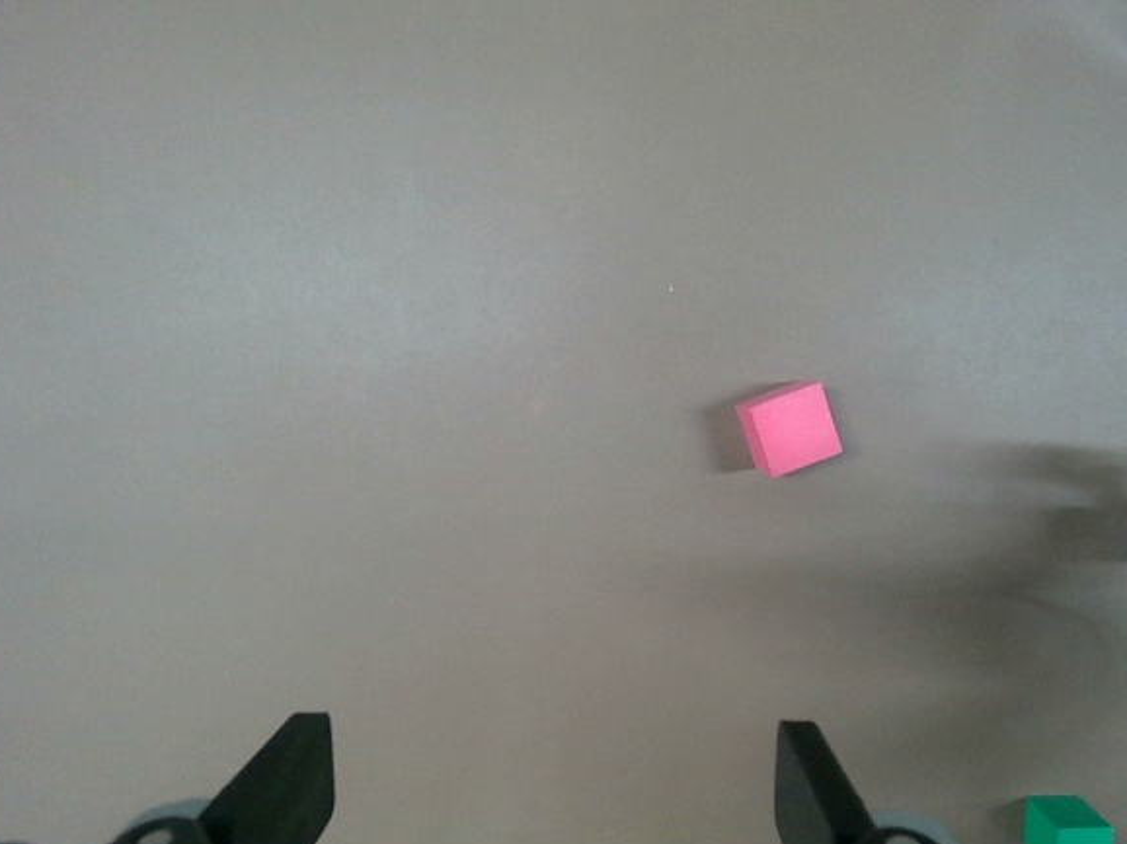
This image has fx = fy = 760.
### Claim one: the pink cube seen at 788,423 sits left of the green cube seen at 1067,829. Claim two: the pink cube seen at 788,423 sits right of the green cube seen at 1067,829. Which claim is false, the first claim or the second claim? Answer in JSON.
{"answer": "the second claim"}

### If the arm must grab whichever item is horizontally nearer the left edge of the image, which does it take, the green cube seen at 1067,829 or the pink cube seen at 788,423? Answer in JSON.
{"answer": "the pink cube"}

